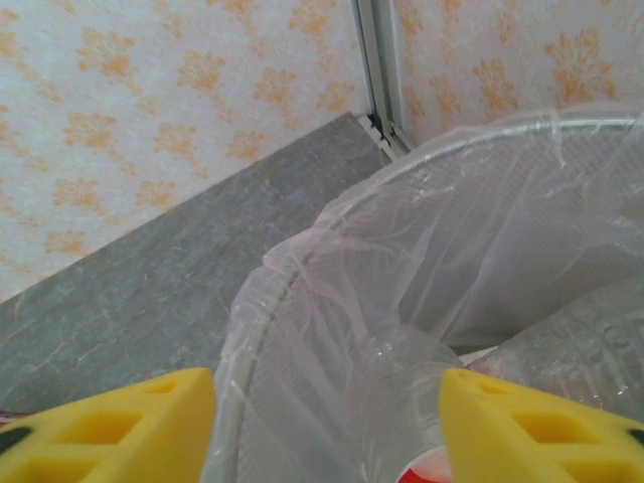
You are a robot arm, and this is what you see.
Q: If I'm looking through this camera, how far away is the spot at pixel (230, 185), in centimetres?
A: 56.8 centimetres.
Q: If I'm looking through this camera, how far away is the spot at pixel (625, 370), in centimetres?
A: 21.9 centimetres.
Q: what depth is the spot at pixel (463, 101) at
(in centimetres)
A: 40.0 centimetres.
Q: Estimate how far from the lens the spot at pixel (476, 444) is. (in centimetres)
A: 7.3 centimetres.
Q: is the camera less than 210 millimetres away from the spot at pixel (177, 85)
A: No.
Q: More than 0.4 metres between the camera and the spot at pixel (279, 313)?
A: No.
